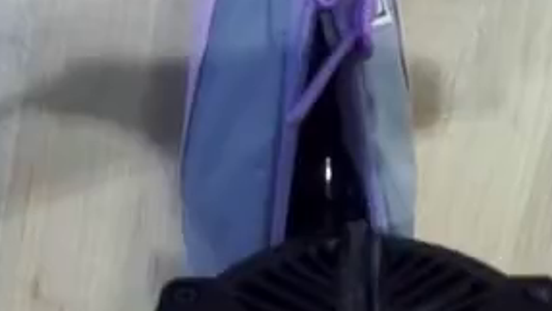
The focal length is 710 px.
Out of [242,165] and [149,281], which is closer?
[242,165]

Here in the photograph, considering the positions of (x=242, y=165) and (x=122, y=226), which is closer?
(x=242, y=165)

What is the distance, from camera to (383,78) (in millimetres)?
229

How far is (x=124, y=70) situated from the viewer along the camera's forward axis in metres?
0.30

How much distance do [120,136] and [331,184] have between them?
0.12 metres

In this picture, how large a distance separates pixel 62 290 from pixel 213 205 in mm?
109

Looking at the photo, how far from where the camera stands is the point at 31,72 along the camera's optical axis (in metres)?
0.30

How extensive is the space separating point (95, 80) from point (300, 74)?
0.388 feet

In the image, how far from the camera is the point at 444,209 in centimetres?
32.3

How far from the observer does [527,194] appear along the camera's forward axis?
0.33 meters

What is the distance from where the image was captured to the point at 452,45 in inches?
12.30

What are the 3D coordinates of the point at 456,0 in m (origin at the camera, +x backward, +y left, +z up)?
(-0.310, -0.080, 0.068)

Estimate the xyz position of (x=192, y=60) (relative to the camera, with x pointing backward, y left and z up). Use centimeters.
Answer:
(-30.3, 3.4, 3.9)

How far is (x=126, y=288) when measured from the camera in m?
0.32

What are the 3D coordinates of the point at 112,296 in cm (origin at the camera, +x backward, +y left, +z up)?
(-31.5, 7.0, -6.2)

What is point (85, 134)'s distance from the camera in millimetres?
304

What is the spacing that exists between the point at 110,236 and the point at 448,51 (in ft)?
0.55

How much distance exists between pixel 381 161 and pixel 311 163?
2.2 centimetres

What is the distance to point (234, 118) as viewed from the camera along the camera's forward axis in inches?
9.30

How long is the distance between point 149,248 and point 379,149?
0.13 m
